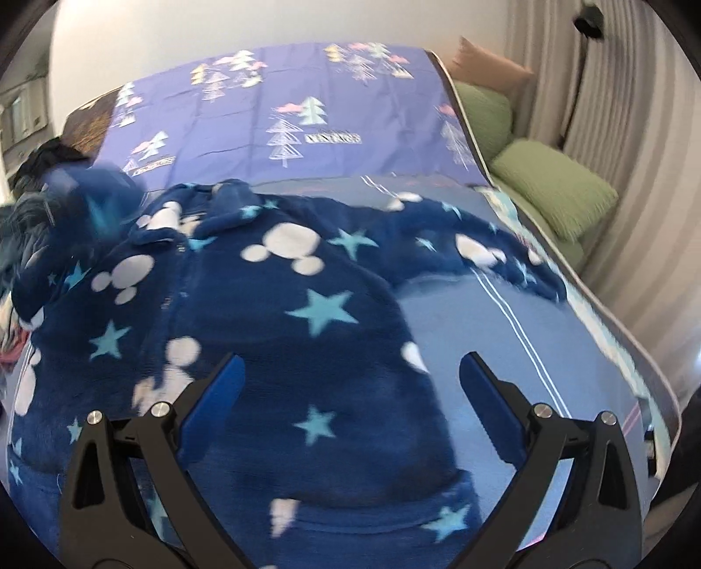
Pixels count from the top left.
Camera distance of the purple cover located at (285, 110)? The purple cover located at (285, 110) sits about 29 in away.
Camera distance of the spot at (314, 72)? The spot at (314, 72) sits about 31 in away.
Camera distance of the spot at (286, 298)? The spot at (286, 298) sits about 9 in away.
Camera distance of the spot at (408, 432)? The spot at (408, 432) sits about 5 in away.
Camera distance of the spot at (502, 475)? The spot at (502, 475) sits about 5 in away.
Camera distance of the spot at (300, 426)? The spot at (300, 426) sits about 5 in away.
